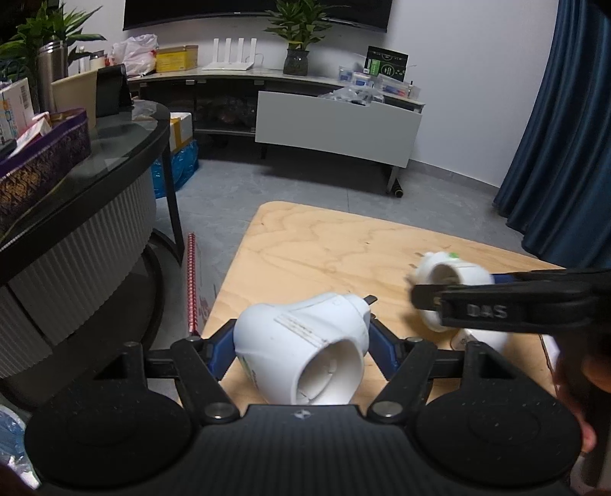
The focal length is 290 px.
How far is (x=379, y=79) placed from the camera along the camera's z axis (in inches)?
42.11

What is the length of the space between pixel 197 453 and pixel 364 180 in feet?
4.501

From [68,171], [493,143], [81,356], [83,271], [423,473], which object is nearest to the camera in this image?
[423,473]

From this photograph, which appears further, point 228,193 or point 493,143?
point 493,143

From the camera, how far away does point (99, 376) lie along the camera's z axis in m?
0.066

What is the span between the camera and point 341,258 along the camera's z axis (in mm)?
286

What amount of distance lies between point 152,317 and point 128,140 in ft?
1.405

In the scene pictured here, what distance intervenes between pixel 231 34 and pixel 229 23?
0.062 meters

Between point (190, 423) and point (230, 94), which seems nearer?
point (190, 423)

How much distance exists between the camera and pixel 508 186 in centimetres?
126.2

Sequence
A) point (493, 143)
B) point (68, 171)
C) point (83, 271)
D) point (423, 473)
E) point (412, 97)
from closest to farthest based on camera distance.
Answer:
point (423, 473) < point (68, 171) < point (83, 271) < point (412, 97) < point (493, 143)

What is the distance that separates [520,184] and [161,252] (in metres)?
1.702

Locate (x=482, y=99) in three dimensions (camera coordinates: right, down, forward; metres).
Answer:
(0.962, -0.877, 1.130)

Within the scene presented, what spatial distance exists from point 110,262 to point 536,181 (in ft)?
5.505

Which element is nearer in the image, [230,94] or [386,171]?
[230,94]

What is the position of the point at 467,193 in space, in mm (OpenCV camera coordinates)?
(964, -403, 1459)

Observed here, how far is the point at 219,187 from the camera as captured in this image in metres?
1.097

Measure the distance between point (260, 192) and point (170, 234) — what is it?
1.343 feet

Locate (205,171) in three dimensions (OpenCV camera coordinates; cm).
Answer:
(-44.6, -40.4, 118.5)

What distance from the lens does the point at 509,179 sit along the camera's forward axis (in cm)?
124.6

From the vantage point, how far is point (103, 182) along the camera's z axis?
243 mm

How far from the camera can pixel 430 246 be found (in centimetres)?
32.6

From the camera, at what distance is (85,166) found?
252 mm
